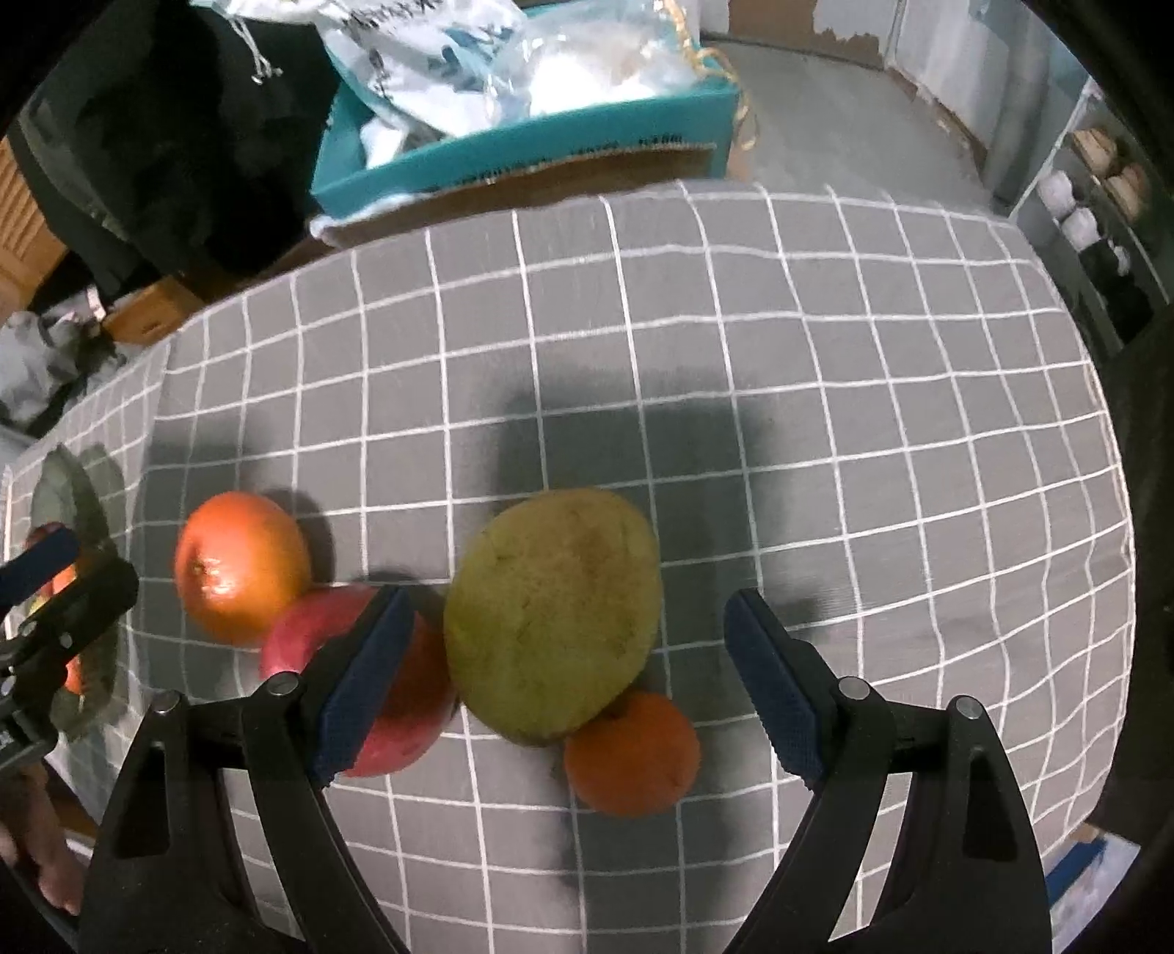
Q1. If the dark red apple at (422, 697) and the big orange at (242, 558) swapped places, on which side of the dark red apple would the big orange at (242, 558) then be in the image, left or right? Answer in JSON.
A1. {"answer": "right"}

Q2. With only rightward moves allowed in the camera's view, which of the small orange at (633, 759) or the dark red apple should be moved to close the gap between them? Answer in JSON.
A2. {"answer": "the dark red apple"}

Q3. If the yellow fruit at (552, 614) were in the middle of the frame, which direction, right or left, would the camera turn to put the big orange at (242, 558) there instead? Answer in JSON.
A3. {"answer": "left"}

